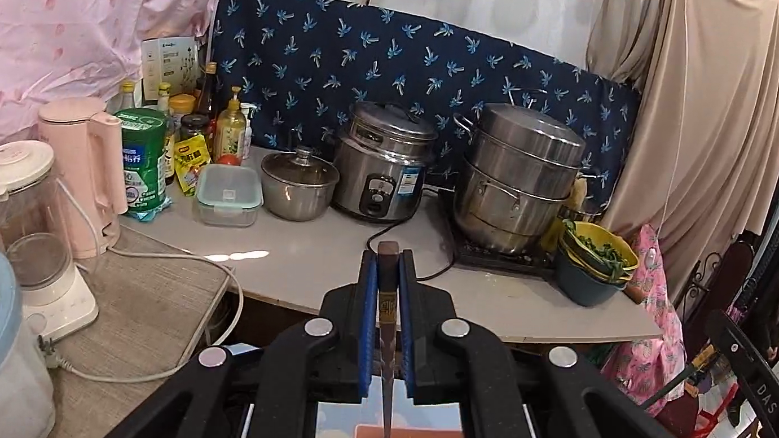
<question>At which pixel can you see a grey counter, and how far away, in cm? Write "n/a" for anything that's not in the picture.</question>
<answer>(302,261), 65.6 centimeters</answer>
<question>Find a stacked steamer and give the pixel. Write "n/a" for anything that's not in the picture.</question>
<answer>(516,176)</answer>
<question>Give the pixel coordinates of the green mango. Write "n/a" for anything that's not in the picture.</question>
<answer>n/a</answer>
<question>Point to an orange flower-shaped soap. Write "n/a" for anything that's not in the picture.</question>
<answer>n/a</answer>
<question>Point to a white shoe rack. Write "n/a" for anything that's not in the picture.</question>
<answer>n/a</answer>
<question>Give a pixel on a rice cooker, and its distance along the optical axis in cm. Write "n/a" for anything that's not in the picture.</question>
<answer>(387,165), 79.3 centimeters</answer>
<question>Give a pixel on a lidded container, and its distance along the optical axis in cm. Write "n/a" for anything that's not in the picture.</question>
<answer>(229,196), 67.2 centimeters</answer>
